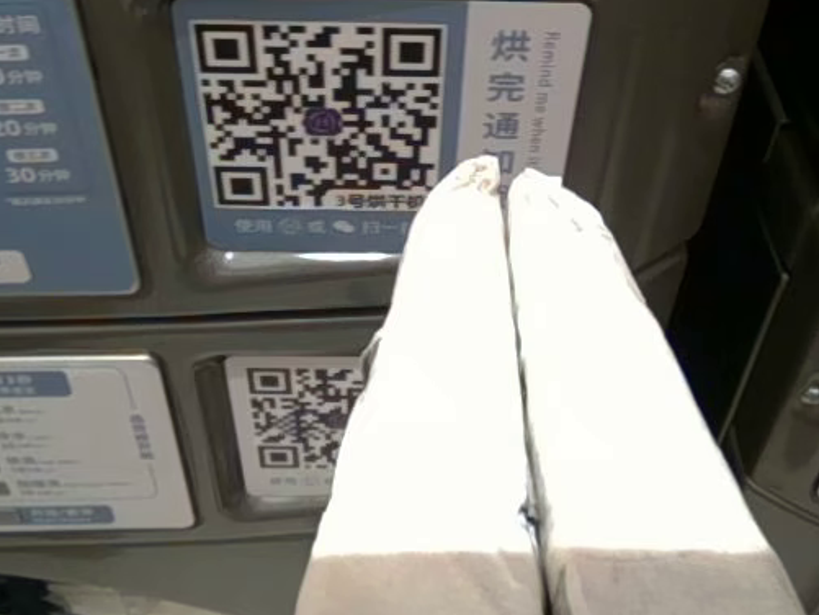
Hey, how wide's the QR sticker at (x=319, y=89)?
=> approx. 0.060 meters
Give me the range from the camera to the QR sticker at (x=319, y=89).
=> approx. 0.266 meters
